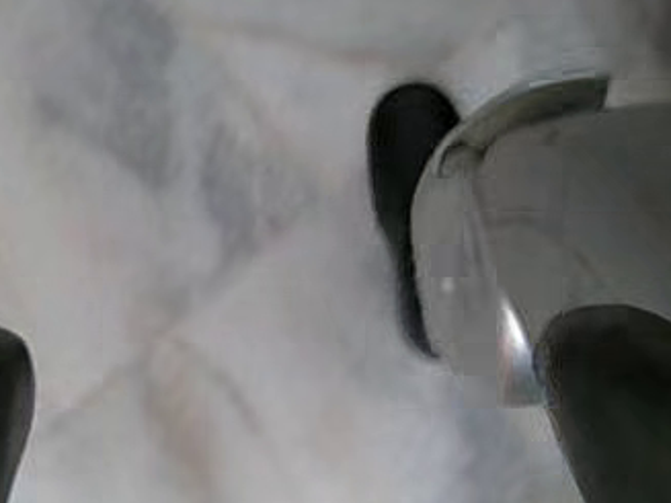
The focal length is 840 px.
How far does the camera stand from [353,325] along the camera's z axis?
60.8 cm

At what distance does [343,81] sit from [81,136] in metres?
0.189

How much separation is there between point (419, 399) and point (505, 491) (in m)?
0.095

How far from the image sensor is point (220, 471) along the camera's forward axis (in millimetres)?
619

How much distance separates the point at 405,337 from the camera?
0.609 meters

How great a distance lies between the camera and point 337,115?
59.2 cm

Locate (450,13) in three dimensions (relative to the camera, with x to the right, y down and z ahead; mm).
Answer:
(75, -158, 586)

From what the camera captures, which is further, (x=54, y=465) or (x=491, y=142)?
(x=54, y=465)

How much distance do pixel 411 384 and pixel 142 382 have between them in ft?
0.650

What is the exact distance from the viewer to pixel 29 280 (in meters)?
0.601

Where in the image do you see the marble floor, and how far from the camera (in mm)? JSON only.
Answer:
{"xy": [93, 189], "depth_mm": 595}

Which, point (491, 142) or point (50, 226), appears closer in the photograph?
point (491, 142)

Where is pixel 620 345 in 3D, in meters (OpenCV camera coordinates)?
(0.030, 0.010, 0.092)

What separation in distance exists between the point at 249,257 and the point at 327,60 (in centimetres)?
14.7

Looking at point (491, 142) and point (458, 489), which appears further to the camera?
point (458, 489)

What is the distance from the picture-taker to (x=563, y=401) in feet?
0.328

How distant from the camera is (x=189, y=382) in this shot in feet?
2.007

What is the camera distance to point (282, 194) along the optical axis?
597 millimetres
